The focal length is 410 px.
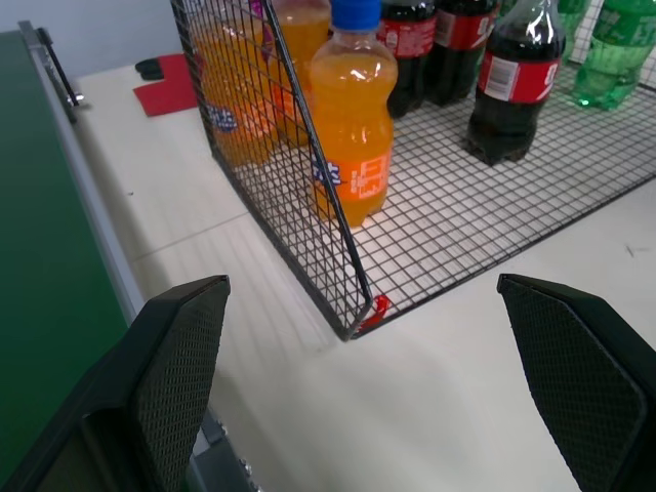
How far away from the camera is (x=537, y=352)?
8.6 cm

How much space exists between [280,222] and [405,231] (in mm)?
100

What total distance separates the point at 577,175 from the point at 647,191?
5.5 cm

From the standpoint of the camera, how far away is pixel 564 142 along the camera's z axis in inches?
15.72

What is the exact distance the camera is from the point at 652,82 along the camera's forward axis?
46.9cm

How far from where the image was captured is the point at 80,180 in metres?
0.26

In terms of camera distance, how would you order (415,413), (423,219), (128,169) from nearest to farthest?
(415,413) → (423,219) → (128,169)

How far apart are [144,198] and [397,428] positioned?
0.937 feet

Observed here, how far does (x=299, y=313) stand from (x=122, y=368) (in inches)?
8.14

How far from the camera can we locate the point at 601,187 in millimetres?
349

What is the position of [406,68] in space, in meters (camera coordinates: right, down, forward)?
(0.076, -0.176, 0.387)

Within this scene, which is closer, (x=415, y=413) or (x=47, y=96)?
(x=415, y=413)

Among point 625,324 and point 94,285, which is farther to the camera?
point 94,285

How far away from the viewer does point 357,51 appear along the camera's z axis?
9.41 inches

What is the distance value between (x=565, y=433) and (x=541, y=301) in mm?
26

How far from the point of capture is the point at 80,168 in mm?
275

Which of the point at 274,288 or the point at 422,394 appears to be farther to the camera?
the point at 274,288

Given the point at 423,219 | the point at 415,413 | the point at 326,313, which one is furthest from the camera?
the point at 423,219

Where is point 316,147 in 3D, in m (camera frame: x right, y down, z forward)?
(-0.005, -0.044, 0.174)

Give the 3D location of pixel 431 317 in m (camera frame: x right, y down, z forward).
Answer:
(0.067, 0.044, 0.261)

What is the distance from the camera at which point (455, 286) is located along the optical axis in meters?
0.28

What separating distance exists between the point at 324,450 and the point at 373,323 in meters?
0.08

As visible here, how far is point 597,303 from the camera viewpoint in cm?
7.6
